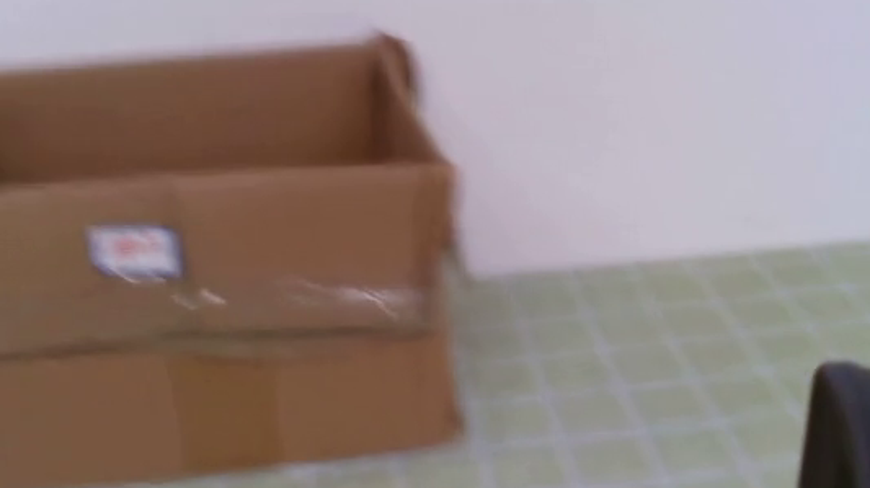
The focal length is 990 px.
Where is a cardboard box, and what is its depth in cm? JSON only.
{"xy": [204, 237], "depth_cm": 48.2}
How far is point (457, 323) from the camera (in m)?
0.70
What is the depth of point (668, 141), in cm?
73.3
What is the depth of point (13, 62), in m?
0.64
